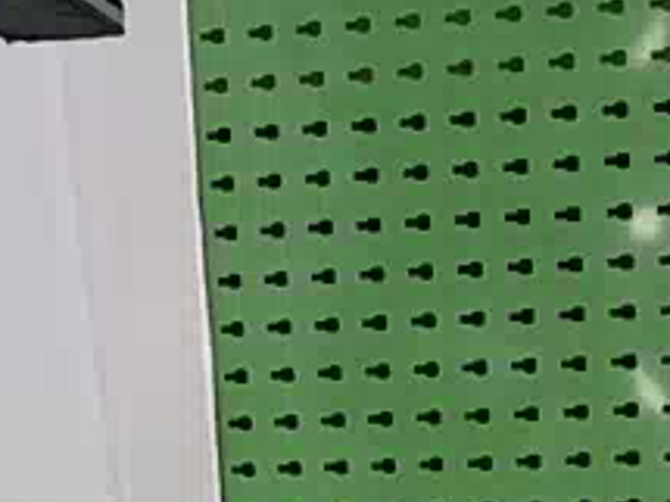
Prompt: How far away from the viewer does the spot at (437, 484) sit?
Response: 0.678 metres

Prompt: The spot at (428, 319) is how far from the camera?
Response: 0.684 metres

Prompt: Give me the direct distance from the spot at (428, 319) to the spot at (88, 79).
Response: 0.422 metres

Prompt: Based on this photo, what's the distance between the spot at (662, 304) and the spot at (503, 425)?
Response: 0.201 metres

